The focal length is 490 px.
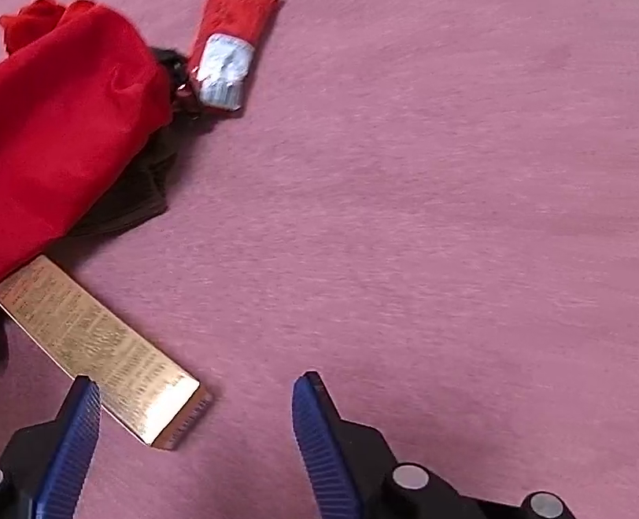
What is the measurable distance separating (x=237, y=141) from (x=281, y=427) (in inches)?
5.80

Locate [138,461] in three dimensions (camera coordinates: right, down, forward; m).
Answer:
(-0.083, 0.099, 0.207)

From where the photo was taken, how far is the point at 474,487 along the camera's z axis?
0.202 metres

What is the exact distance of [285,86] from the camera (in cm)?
25.9

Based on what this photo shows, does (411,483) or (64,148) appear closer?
(411,483)

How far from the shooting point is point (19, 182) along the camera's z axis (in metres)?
0.196

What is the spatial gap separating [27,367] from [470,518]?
9.16 inches

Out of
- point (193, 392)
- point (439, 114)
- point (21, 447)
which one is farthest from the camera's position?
point (439, 114)

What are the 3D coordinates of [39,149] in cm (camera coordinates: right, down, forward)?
(-13.0, -5.4, 19.7)

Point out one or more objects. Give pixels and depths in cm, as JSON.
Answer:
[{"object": "bag", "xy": [1, 160], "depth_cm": 19.2}, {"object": "red tube", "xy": [234, 38], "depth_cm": 24.4}]

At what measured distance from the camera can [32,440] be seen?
7.9 centimetres

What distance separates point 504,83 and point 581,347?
5.88 inches

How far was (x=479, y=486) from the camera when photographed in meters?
0.202

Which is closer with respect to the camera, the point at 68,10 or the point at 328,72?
the point at 68,10

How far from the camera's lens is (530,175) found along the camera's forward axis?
24.3 cm

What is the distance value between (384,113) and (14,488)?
0.239 m

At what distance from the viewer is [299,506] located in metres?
0.201

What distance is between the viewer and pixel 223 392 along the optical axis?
0.216 m
